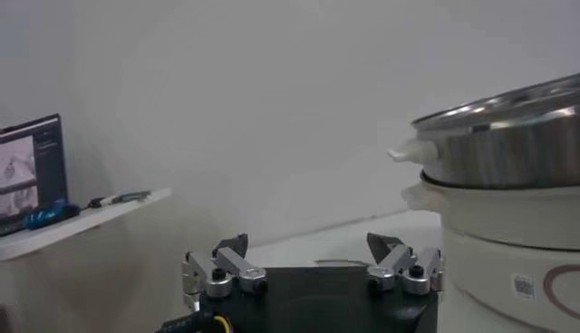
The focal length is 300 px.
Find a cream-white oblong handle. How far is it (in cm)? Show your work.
Pixel: (418, 152)
Edges: (392, 149), (438, 153)
Size in pixels = √((438 - 392)² + (153 - 149)²) = 46 px
Actual size ≈ 5.4 cm
Depth = focal length · actual size / size in pixels = 300 · 5.4 / 46 = 35.2 cm
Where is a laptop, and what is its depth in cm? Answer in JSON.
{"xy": [33, 175], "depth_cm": 70.5}
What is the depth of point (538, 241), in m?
0.26
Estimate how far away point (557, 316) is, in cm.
26.3
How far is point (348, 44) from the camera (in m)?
0.69
